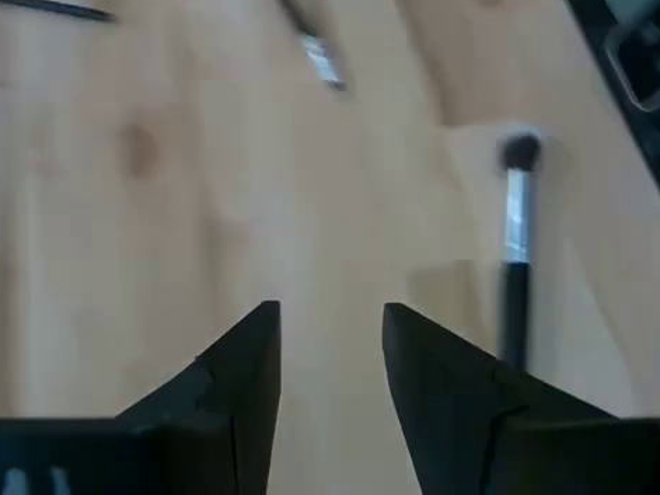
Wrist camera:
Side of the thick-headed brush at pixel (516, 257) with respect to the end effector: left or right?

Should be right.

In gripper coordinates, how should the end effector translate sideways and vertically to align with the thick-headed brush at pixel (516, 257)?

Shift 9.2 centimeters right and 2.2 centimeters down.

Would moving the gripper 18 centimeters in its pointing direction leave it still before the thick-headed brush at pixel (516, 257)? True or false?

false

